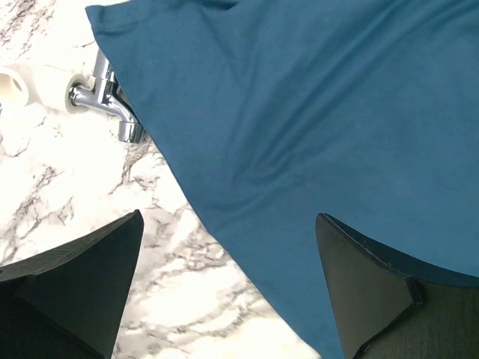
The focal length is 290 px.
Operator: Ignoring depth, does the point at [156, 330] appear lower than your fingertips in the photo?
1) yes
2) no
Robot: 1) yes
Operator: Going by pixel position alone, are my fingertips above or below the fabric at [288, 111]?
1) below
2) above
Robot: 1) below
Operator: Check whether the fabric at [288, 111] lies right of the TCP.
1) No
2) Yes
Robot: 2) Yes
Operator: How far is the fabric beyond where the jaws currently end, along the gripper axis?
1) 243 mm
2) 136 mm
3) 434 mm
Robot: 2) 136 mm
